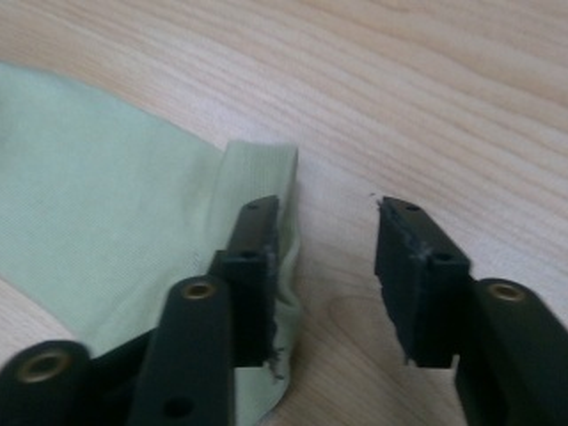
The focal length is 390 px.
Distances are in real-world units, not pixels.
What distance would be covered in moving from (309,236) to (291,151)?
0.032 m

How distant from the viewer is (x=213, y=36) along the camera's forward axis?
0.169 metres

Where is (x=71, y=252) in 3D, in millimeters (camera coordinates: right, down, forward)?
(-74, 14, 136)

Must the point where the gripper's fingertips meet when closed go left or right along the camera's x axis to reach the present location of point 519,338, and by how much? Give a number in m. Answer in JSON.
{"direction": "right", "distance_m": 0.025}

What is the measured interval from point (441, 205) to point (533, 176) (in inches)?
1.46

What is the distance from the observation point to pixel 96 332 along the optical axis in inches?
4.88

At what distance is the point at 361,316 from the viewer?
0.125 meters

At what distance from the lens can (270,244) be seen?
7.8 cm

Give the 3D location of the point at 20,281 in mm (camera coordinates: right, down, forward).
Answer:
(-90, 23, 133)

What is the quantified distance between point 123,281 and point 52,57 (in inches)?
4.34

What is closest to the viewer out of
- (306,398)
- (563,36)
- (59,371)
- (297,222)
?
(59,371)

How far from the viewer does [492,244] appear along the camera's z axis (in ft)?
0.431

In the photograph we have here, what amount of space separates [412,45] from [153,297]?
144 millimetres

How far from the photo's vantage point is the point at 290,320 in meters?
0.123

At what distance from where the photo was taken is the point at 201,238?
12.5 centimetres

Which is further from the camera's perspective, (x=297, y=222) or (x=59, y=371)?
(x=297, y=222)

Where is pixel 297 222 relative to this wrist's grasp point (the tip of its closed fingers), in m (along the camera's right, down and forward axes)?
(-0.006, -0.003, 0.025)

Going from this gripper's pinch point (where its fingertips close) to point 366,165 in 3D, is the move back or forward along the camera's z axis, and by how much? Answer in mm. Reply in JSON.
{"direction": "forward", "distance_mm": 32}

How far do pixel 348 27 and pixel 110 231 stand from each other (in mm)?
129

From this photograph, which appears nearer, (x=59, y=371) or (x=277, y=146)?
(x=59, y=371)

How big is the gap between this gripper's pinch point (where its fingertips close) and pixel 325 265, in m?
0.022

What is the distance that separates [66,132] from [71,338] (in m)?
0.081

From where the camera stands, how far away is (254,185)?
0.410 feet

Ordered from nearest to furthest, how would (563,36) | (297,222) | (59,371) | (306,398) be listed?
(59,371) → (306,398) → (297,222) → (563,36)

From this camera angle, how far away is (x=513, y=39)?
162mm

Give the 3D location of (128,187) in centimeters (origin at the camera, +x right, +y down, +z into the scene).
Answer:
(-5.8, -1.0, 14.5)

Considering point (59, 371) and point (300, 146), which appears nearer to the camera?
point (59, 371)
